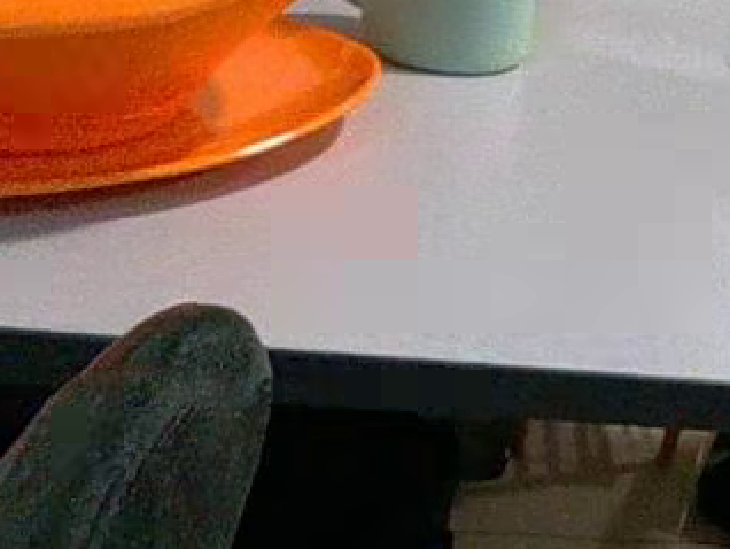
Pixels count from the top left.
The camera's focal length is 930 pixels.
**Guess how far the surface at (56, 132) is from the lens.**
0.281 m

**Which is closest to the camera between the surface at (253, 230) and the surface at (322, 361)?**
the surface at (322, 361)

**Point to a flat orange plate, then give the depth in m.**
(253, 90), 0.352 m

